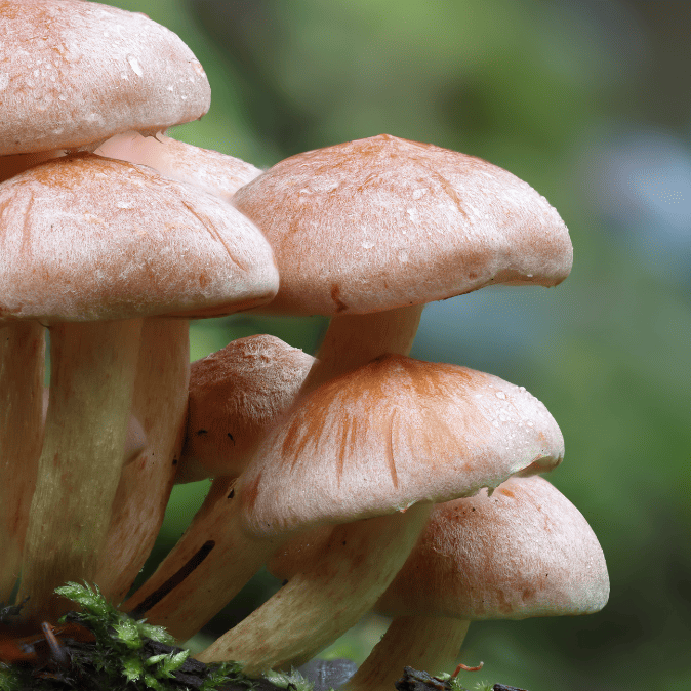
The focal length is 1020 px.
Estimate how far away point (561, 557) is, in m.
0.159
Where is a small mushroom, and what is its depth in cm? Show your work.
Location: (343, 485)
Edges: (158, 622), (513, 387)
Size in the image = sqrt((513 - 158)^2 + (622 - 387)^2) = 426 px
Real size ≈ 5.8 cm
Distance = focal length * real size / size in the image = 1020 * 5.8 / 426 = 13.9 cm
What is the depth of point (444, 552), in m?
0.161
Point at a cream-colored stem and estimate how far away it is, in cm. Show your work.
Location: (78, 457)
Edges: (46, 617), (105, 321)
Size in the image = sqrt((105 - 46)^2 + (617 - 321)^2) = 302 px
Real size ≈ 4.4 cm
Distance = focal length * real size / size in the image = 1020 * 4.4 / 302 = 14.9 cm
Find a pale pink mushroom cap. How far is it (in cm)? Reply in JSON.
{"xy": [90, 251], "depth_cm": 12.1}
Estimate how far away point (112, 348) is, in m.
0.147
